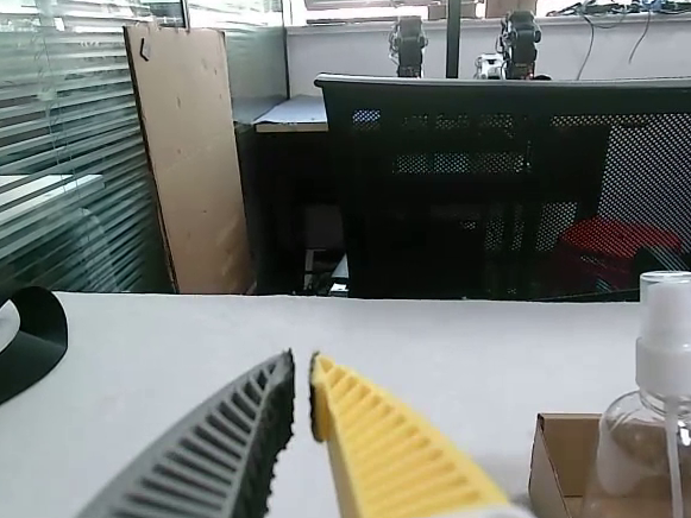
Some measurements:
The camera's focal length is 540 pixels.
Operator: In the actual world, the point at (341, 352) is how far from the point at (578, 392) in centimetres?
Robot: 16.2 cm
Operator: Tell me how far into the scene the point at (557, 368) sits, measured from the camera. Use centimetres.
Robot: 39.0 cm
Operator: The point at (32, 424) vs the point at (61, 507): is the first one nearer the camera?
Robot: No
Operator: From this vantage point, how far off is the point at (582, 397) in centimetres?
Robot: 36.6 cm
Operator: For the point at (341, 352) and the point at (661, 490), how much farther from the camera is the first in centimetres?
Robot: 21.6 cm
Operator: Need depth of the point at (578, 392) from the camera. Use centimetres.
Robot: 36.9 cm
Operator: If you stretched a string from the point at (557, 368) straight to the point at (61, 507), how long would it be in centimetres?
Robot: 32.4 cm
